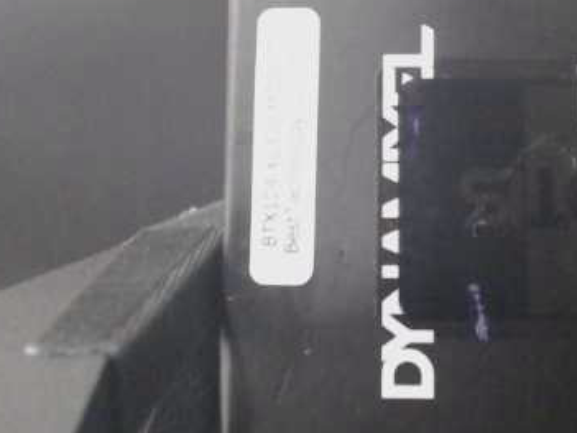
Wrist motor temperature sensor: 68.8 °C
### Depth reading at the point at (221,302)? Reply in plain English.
Approximately 5.1 inches.

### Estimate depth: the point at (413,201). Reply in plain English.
It's 5.1 inches away.

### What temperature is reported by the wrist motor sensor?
The wrist motor sensor reports a temperature of 68.8 °C.

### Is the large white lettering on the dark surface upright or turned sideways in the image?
Turned sideways

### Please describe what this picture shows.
The picture shows a close view of a dark surface bearing a white label with faint handwriting and large white lettering, with a dark angular object to the left.

